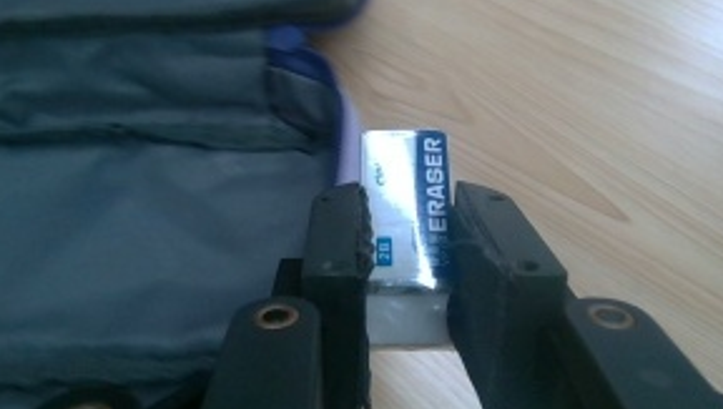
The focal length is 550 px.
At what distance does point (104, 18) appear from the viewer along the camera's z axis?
20.0 centimetres

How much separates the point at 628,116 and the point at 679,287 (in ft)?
0.248

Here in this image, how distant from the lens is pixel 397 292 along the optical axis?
0.095 metres

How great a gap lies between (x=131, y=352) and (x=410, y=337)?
0.115 meters

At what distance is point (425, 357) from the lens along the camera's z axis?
18.6 centimetres

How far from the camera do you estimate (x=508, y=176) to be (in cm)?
21.8

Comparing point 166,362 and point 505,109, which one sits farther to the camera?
point 505,109

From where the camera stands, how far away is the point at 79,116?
21.7 cm

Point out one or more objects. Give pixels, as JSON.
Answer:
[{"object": "blue-and-white printed sleeve", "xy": [407, 209]}]

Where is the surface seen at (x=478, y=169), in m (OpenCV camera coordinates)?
(0.047, -0.014, 0.220)

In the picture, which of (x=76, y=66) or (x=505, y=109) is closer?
(x=76, y=66)

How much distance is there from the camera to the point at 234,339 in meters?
0.065

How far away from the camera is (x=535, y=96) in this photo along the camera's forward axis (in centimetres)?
23.6

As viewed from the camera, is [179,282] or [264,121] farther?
[264,121]

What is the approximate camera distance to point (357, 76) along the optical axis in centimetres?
24.0

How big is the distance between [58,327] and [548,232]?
0.175 metres

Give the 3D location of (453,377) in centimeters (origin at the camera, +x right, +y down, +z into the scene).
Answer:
(3.1, 5.8, 18.4)

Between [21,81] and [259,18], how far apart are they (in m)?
0.099
